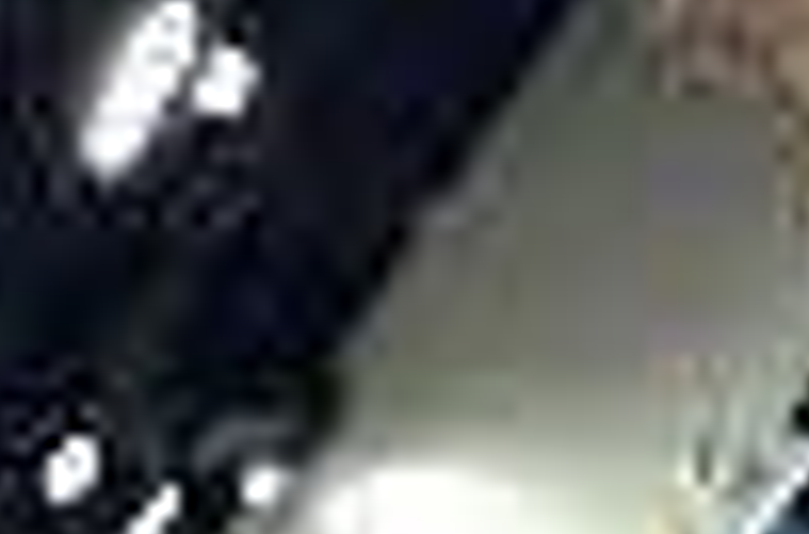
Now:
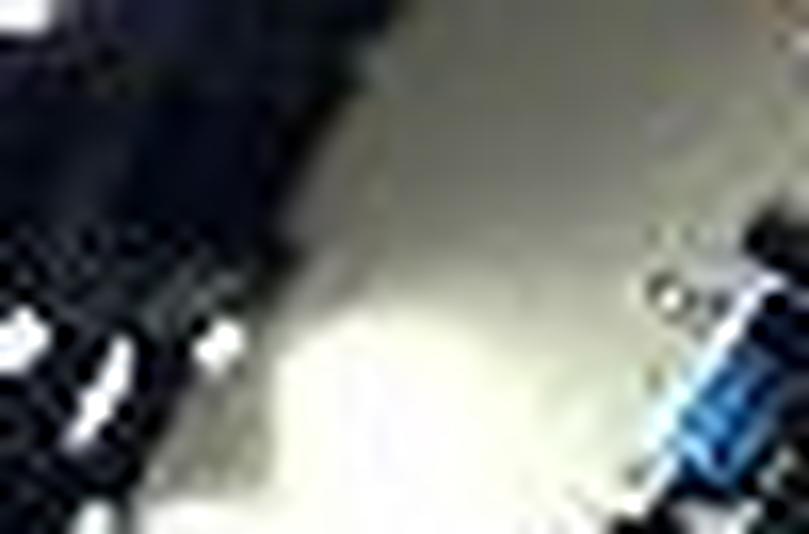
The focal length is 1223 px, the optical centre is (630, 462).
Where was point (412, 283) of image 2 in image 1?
[457, 444]
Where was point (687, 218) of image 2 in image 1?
[741, 405]
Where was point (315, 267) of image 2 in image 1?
[361, 419]
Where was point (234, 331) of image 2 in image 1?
[278, 475]
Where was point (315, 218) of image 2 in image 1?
[364, 370]
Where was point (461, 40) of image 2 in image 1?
[526, 210]
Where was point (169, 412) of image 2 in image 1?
out of view
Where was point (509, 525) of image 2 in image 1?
out of view
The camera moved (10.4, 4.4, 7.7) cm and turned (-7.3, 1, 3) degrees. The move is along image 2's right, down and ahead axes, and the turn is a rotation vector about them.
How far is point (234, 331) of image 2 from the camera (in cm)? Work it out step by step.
Same point in image 1: (278, 475)
Lens distortion: too large to triangulate
Depth by eye ~ 664.7 cm
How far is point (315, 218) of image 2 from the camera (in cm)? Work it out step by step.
Same point in image 1: (364, 370)
Lens distortion: too large to triangulate
Depth by eye ~ 647.9 cm
